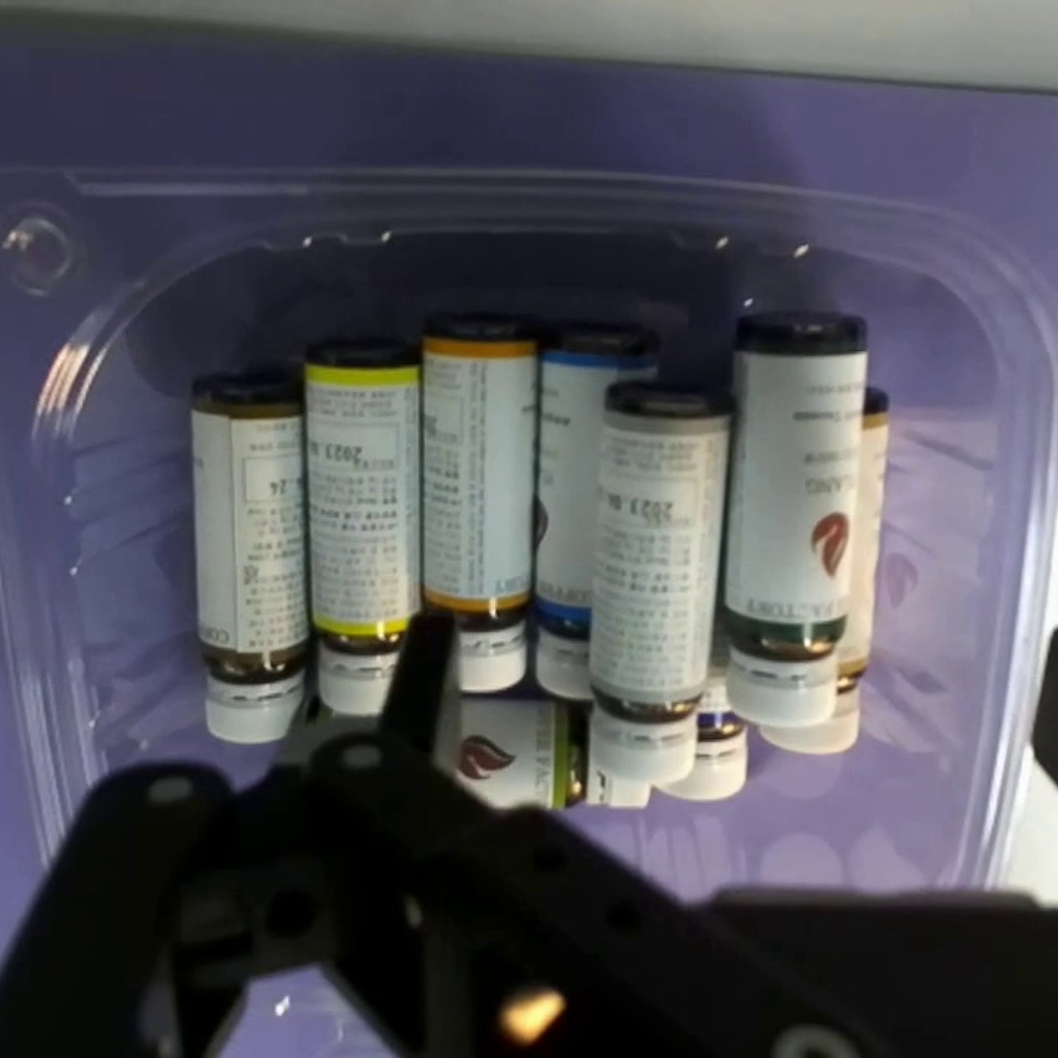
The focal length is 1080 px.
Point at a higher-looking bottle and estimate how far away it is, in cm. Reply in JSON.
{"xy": [478, 347], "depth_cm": 21.1}
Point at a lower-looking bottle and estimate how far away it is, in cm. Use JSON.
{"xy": [523, 758], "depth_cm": 23.6}
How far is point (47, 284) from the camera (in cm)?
23.5
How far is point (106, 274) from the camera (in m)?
0.234
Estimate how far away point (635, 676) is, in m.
0.209
